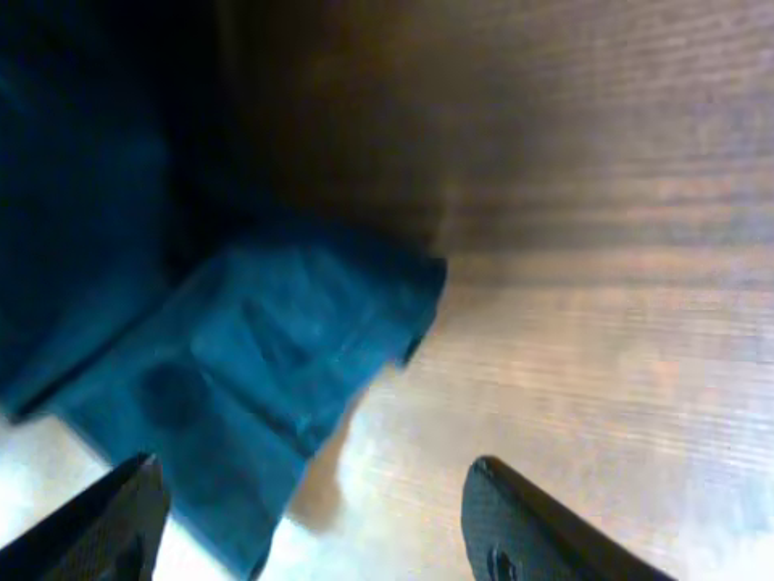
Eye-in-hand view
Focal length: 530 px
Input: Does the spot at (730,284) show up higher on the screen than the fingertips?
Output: Yep.
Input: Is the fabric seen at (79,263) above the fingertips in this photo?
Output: Yep.
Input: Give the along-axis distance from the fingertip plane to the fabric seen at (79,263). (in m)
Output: Roughly 0.069 m ahead of the tips.
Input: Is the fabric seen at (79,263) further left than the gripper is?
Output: Yep
